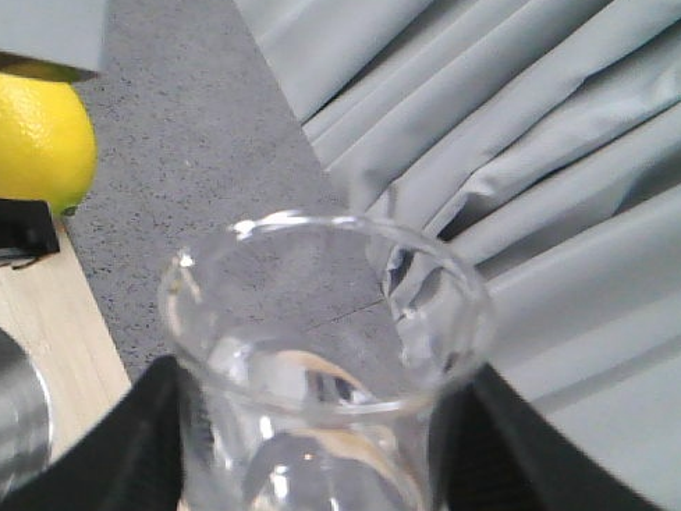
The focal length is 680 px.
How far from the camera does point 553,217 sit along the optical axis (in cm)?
56.4

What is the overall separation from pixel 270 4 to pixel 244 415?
68.6 centimetres

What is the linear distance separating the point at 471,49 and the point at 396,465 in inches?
21.17

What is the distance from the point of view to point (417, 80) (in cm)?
62.0

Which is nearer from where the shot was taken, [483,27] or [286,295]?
[286,295]

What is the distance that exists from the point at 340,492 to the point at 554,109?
513mm

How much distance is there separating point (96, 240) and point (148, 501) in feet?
1.156

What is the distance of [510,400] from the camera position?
0.322 ft

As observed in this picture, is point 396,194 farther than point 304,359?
Yes

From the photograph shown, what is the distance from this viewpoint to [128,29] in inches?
21.72

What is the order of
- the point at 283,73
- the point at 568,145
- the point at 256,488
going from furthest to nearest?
the point at 283,73, the point at 568,145, the point at 256,488

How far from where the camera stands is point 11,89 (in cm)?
31.8

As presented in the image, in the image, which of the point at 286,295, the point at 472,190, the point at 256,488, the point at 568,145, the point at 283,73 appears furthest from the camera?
the point at 283,73

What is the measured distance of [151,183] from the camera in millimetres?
480

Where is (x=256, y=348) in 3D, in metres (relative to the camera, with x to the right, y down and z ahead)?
(-0.015, 0.016, 0.120)

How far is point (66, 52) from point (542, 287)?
50.2 centimetres

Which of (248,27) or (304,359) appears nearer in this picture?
(304,359)

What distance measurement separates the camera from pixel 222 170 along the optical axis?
0.554 metres

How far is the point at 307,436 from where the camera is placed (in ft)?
0.293

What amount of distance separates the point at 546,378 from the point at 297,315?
21.15 inches

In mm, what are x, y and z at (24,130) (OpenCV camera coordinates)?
(-148, -59, 316)

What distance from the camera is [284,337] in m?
0.124

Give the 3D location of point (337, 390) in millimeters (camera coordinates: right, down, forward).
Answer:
(-1, 26, 131)
